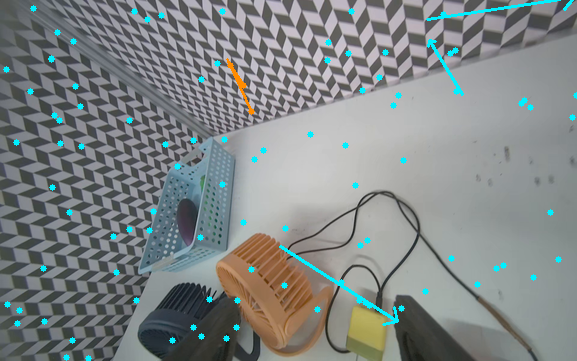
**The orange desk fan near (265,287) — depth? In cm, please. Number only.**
21.9

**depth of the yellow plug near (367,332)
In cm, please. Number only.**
22.3

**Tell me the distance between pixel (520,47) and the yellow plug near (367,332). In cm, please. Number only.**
42.2

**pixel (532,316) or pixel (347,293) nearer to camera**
pixel (532,316)

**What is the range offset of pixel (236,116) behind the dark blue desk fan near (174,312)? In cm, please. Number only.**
31.8

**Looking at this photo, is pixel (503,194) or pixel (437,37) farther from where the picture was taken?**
pixel (437,37)

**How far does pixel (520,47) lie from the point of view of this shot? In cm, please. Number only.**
28.9

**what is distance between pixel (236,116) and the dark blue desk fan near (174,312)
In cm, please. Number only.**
47.0

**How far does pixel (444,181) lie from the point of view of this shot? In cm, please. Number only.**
27.0

